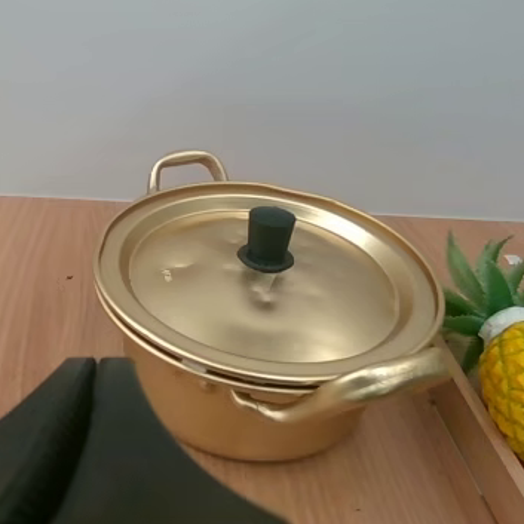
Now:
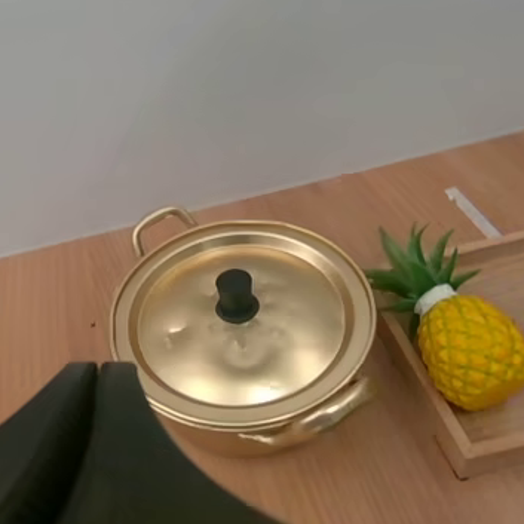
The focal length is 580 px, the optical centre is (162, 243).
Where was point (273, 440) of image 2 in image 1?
[283, 415]
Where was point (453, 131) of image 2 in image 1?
[519, 201]
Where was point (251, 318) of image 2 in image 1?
[281, 271]
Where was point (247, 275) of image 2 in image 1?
[289, 215]
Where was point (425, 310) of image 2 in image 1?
[495, 333]
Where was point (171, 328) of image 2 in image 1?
[175, 263]
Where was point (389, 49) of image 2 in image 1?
[478, 79]
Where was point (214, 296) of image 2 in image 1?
[238, 241]
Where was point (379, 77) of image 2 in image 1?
[458, 109]
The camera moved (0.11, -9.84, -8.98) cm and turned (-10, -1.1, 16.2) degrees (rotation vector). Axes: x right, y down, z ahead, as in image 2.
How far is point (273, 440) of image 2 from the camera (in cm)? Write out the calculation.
Match in image 1: (283, 415)
Lens distortion: small
With the camera's turn undone = (283, 415) rotated by (10, 1.1, -16.2) degrees = (319, 271)
Shift in y = 271 − 440 = -169 px
Pixels from centre = 271 − 243 = 28 px
Depth = (focal length × move down − pixels from centre × move ahead) / shift = (580 × (-9.84) − 28 × (-8.98)) / (-169) = (-5707.2 − (-251.44)) / (-169) = -5455.76 / (-169) = 32.3 cm
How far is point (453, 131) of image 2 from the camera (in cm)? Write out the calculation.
Match in image 1: (519, 201)
Lens distortion: too large to triangulate
Depth ≈ 56.4 cm
